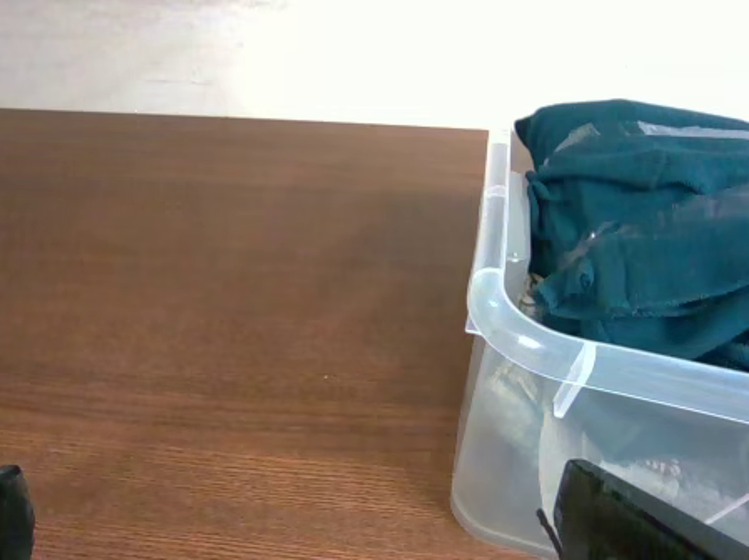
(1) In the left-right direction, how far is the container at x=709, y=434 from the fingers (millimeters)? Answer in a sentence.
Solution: The side offset from the fingertips to the container at x=709, y=434 works out to 121 millimeters right.
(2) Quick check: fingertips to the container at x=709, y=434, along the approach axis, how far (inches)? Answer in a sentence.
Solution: The approach-axis offset between the TCP and the container at x=709, y=434 is 2.1 inches.
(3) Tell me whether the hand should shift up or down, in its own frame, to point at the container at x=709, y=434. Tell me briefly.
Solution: Go down.
